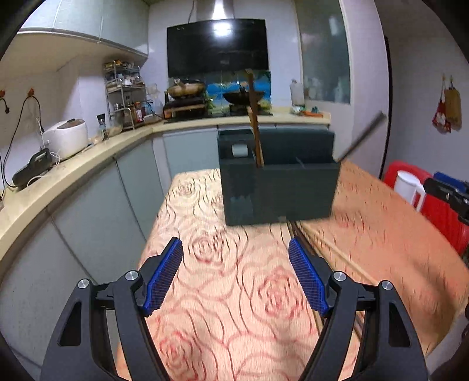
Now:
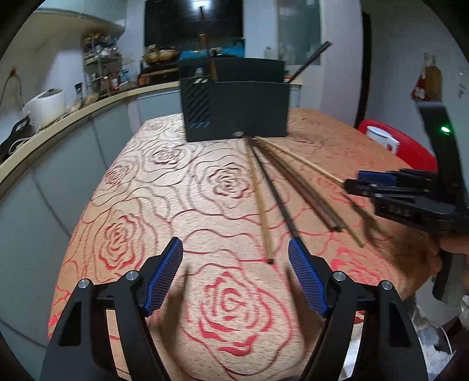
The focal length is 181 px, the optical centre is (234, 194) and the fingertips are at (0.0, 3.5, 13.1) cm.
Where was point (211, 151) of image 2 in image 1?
[256, 246]
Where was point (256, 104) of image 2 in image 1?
[305, 191]
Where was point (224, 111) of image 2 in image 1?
[271, 199]
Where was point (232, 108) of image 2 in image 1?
[280, 195]
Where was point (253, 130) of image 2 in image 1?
[298, 214]
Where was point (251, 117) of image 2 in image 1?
[296, 203]
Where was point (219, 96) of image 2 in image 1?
[267, 184]
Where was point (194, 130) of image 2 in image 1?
[234, 205]
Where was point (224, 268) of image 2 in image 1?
out of view
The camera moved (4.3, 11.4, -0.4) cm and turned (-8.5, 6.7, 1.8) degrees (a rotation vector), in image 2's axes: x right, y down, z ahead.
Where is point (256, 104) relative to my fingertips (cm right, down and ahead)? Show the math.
Match in image 1: (305, 191)
Lens distortion: too large to triangulate
Depth by eye ≈ 30.4 cm
Right of the camera ≈ 4.2 cm
Down from the camera ≈ -16.6 cm
From the fingertips = (right, down, depth) - fingertips = (4.2, -16.6, 30.4) - (0.0, 3.5, 13.1) = (4.2, -20.1, 17.3) cm
Between the fingers? no
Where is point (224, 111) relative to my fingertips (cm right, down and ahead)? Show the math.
Match in image 1: (271, 199)
Lens distortion: too large to triangulate
Depth by eye ≈ 30.6 cm
Right of the camera ≈ -1.7 cm
Down from the camera ≈ -15.1 cm
From the fingertips = (right, down, depth) - fingertips = (-1.7, -15.1, 30.6) - (0.0, 3.5, 13.1) = (-1.7, -18.6, 17.5) cm
Between the fingers? no
